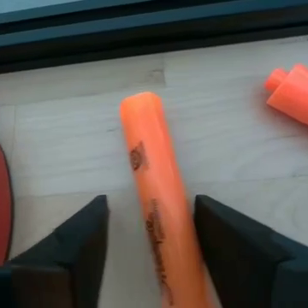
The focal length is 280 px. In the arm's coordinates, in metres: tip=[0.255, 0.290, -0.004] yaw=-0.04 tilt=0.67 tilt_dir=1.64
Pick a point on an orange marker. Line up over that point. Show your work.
Orange marker: pixel (157, 206)
Where the gripper would land: (148, 205)
Error right in the picture: about 0.002 m
Error up in the picture: about -0.002 m
Picture right, in the arm's axes = (cos(yaw), sin(yaw)) = (cos(-0.04), sin(-0.04)) = (0.999, -0.040)
Picture up, in the arm's axes = (-sin(yaw), cos(yaw)) = (0.040, 0.999)
Move = error right * picture right + error up * picture up = 0.002 * (0.999, -0.040) + (-0.002) * (0.040, 0.999) = (0.002, -0.002) m
Target = tip + move = (0.255, 0.290) + (0.002, -0.002) = (0.257, 0.288) m
Length of the move = sqrt(0.002^2 + (-0.002)^2) = 0.003 m
Lined up already (within 0.02 m)? 0.003 < 0.02, so yes
